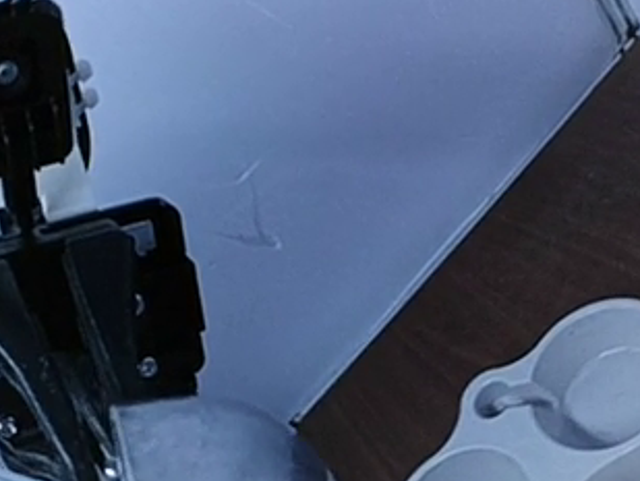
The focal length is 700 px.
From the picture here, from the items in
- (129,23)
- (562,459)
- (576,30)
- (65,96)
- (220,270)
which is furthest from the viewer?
(576,30)

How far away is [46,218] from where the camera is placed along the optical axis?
0.688ft

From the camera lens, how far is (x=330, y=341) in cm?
78.9

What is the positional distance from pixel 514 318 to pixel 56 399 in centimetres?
54.9

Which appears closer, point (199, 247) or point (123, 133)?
point (123, 133)

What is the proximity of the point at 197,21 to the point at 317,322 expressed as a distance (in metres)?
0.348

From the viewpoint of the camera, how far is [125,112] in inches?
24.58

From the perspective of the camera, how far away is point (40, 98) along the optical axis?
0.596ft

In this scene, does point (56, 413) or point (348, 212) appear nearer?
point (56, 413)

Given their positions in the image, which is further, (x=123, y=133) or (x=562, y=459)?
(x=123, y=133)

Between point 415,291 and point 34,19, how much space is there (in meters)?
0.629

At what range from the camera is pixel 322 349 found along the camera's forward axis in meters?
0.788

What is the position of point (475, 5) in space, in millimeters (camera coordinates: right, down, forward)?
(170, -265, 744)

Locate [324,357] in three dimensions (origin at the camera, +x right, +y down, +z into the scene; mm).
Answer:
(4, 133, 793)

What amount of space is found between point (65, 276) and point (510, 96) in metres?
0.690

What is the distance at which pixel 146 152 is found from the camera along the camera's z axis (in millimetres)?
643

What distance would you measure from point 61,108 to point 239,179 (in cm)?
50.4

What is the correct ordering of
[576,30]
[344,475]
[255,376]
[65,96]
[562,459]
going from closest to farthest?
[65,96] < [562,459] < [344,475] < [255,376] < [576,30]

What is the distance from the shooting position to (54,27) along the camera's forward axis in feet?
0.562

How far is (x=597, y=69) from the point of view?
79.9 cm

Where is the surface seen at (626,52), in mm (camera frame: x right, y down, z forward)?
(369, -233, 780)

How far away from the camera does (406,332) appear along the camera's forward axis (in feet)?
2.392

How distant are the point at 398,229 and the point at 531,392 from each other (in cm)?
29.8
